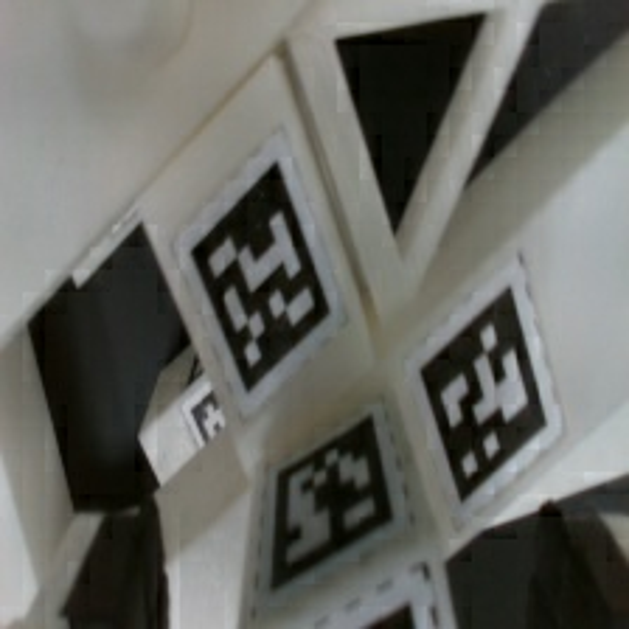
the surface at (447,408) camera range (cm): 9.5
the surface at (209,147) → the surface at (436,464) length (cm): 6.1
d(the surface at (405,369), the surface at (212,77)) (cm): 5.1
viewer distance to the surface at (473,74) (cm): 9.6
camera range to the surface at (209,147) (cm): 8.5
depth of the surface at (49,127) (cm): 8.1
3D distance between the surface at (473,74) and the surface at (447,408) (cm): 4.1
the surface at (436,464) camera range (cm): 9.8
